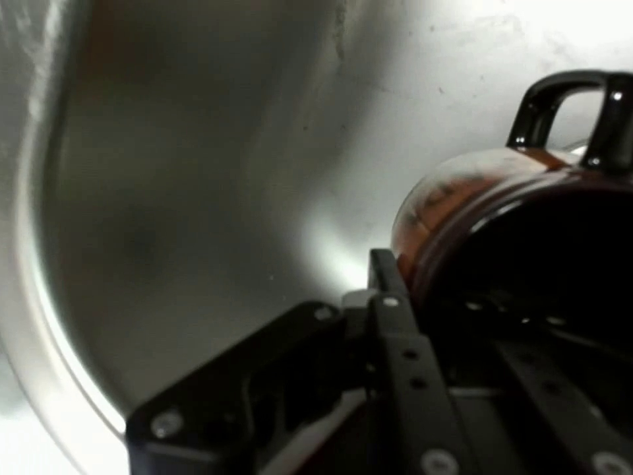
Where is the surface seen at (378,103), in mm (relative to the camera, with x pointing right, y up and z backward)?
(33, 72, -262)

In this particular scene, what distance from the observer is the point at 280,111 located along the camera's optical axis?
0.888 feet

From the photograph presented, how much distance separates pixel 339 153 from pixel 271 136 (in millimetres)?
40

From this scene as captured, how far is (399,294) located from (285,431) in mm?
46

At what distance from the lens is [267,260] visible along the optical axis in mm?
273

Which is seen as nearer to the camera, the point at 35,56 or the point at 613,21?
the point at 35,56

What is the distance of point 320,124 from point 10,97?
0.157 m

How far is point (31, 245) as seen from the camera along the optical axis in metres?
0.161

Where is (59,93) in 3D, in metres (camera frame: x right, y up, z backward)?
(-0.082, 0.046, -0.152)

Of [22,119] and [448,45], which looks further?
[448,45]

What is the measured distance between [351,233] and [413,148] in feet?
0.191

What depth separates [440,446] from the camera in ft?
0.242

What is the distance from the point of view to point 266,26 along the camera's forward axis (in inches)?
9.63

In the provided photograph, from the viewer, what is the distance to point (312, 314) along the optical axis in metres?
0.124

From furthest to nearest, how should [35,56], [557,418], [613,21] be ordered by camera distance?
[613,21]
[35,56]
[557,418]

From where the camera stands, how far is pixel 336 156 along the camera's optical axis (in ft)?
0.899

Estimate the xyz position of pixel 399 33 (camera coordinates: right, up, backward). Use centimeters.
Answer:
(4.3, 10.5, -25.1)

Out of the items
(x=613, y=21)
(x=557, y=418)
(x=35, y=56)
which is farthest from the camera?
(x=613, y=21)

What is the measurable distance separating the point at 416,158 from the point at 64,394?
7.74 inches

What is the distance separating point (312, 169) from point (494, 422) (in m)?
0.204

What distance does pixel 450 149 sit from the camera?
0.843 feet

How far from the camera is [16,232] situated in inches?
6.28

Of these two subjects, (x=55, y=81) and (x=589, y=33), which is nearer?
(x=55, y=81)
